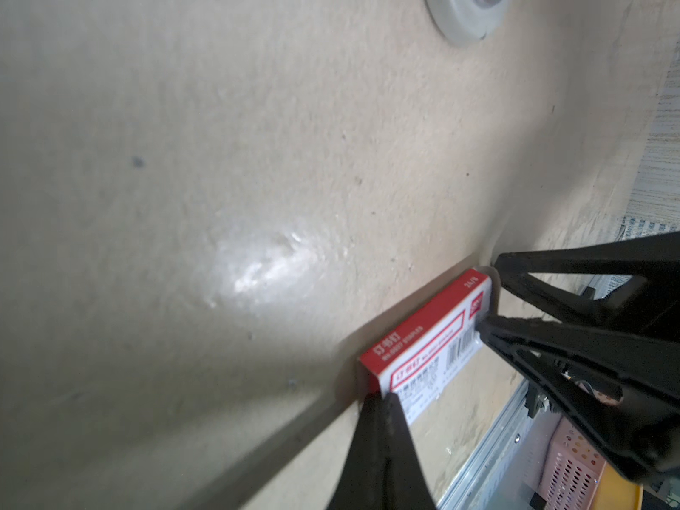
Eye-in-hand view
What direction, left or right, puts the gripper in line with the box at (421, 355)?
For the box at (421, 355), it's right.
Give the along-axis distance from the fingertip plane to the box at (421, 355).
Something like 1.3 centimeters.
